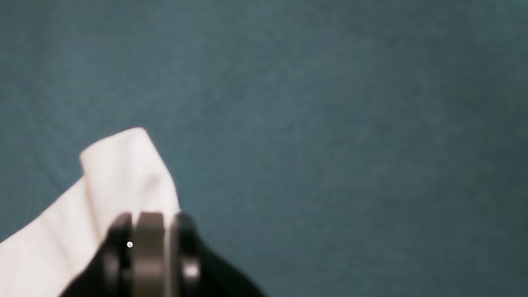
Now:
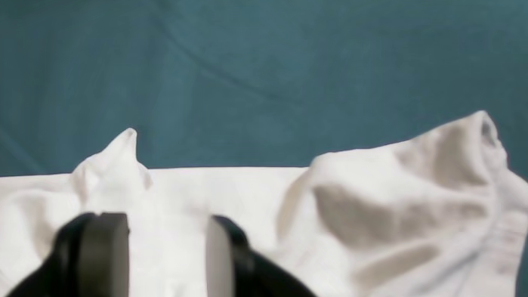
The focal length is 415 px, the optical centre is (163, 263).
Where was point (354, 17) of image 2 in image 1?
[388, 44]
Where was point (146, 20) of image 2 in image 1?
[0, 142]
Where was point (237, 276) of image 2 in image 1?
on the gripper
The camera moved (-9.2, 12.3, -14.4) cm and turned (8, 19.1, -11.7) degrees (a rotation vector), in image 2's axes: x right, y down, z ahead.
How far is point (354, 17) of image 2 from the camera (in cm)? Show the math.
Same point in image 1: (388, 44)
Lens distortion: small
With the camera's turn undone = (388, 44) rotated by (-8, -19.1, 11.7) degrees = (252, 162)
Parallax in y = 162 - 17 = 145 px
Pixels from centre = 162 - 263 = -101 px
Depth = (focal length * move down - pixels from centre * move ahead) / parallax = (415 * 12.3 - (-101) * (-14.4)) / 145 = (5104.5 - 1454.4) / 145 = 3650.1 / 145 = 25.2 cm
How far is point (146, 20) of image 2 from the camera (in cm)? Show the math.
Same point in image 1: (0, 142)
Lens distortion: small
With the camera's turn undone = (0, 142) rotated by (-8, -19.1, 11.7) degrees = (-149, 134)
Parallax in x = -149 - 146 = -295 px
Pixels from centre = -149 - 163 = -312 px
Depth = (focal length * move right - pixels from centre * move ahead) / parallax = (415 * (-9.2) - (-312) * (-14.4)) / (-295) = (-3818 - 4492.8) / (-295) = -8310.8 / (-295) = 28.2 cm
